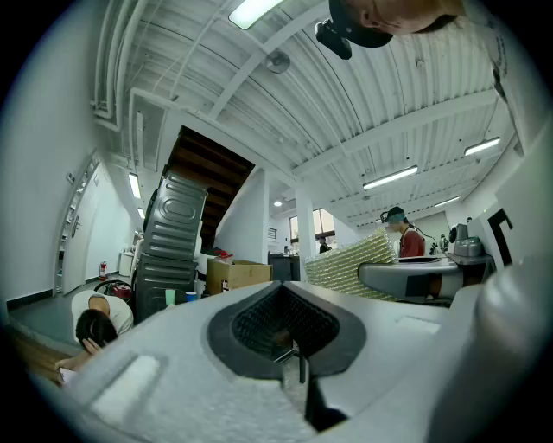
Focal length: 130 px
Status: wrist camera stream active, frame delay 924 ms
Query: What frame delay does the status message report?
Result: The reported frame delay is 924 ms.
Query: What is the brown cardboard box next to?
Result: The cardboard box is next to a stack of dark grey cases.
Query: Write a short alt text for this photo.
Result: A fisheye view from a gripper over a pale tabletop in a white-walled workspace with several people around.
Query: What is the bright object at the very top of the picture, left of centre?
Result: A ceiling light
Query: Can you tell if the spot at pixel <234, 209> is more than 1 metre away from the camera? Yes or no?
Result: Yes
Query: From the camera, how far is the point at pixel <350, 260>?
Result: 0.15 metres
